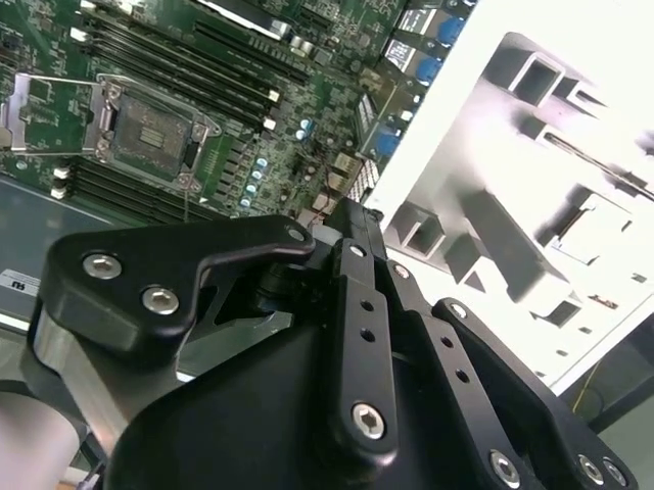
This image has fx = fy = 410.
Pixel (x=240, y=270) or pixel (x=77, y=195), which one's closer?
pixel (x=240, y=270)
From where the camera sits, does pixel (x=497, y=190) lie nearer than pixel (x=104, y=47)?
no
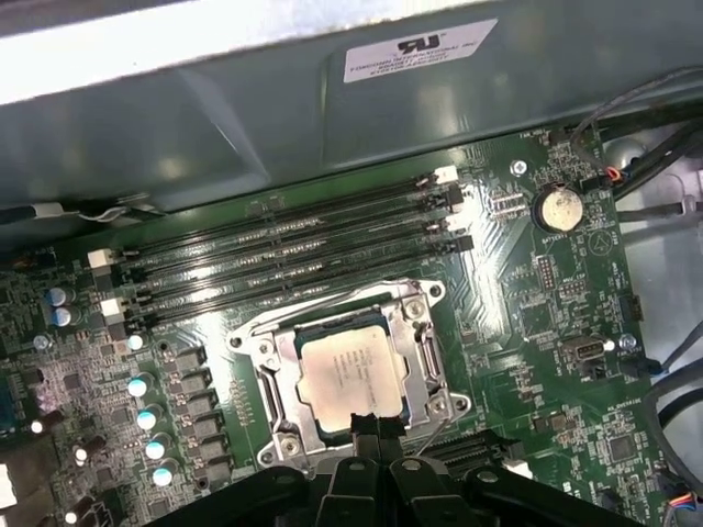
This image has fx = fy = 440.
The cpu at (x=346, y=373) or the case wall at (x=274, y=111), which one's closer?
the case wall
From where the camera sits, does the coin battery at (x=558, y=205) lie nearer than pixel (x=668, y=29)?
no
